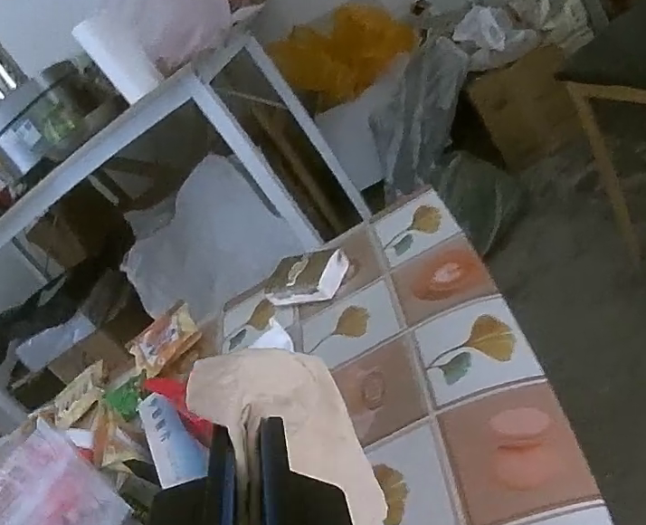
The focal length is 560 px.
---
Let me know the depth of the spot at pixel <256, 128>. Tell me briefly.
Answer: The camera is 1.72 m from the spot at pixel <256, 128>.
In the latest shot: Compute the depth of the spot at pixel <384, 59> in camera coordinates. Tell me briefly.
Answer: I'd estimate 1.73 m.
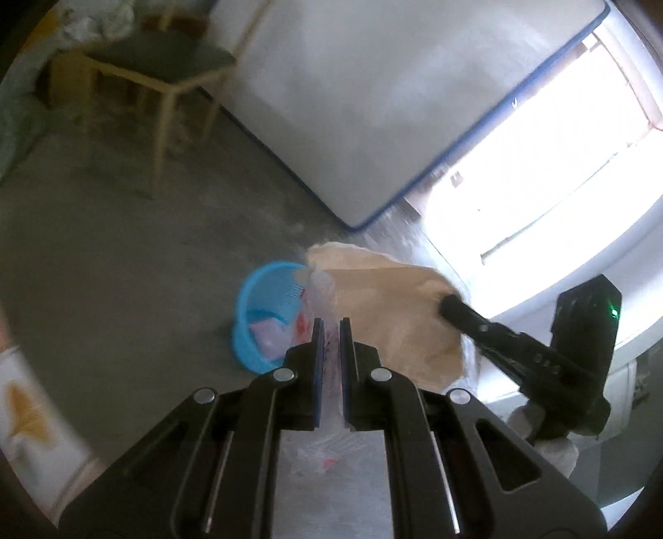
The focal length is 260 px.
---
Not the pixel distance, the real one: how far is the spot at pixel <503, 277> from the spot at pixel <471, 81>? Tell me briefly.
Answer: Somewhere around 1.50 m.
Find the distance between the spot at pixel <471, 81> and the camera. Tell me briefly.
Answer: I'd estimate 0.60 m.
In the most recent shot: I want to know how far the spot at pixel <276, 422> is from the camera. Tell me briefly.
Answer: 0.06 m, roughly.
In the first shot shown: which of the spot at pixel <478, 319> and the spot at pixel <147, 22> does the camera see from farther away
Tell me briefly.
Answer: The more distant is the spot at pixel <147, 22>.
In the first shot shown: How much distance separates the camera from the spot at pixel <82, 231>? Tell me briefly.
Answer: Close to 1.97 m.
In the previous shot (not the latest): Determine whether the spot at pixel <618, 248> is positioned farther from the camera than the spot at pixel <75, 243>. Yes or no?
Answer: no
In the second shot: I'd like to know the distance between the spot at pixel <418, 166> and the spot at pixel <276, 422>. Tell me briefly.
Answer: That's roughly 0.93 m.
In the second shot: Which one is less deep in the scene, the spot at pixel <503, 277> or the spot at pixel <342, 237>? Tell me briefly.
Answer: the spot at pixel <342, 237>
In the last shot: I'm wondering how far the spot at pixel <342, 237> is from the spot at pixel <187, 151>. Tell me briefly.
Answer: Best guess: 0.70 m.
